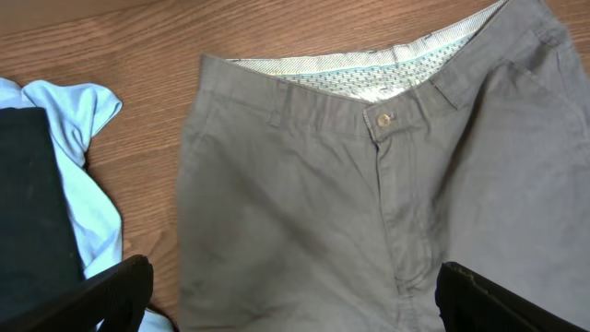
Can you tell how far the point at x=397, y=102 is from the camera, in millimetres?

Estimated at 347 mm.

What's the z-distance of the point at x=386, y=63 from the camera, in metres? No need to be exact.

Estimated at 0.35 m.

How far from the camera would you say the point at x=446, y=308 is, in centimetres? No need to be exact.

It's about 9 cm away.

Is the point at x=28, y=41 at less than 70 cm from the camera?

yes

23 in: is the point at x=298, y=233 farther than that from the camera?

no

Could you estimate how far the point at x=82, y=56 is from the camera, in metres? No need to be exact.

About 0.34 m from the camera.

